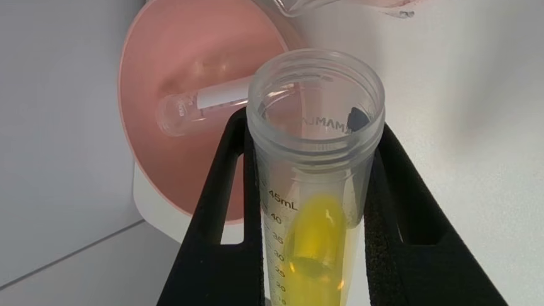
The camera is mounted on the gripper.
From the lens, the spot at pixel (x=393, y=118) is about 0.266 m away.
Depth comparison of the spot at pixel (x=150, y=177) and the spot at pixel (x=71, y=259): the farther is the spot at pixel (x=71, y=259).
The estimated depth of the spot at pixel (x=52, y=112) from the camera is 0.316 m.
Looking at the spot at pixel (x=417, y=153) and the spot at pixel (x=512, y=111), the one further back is the spot at pixel (x=417, y=153).
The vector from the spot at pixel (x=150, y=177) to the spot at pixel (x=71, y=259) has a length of 0.161 m.
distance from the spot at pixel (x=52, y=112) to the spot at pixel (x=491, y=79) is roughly 0.310 m
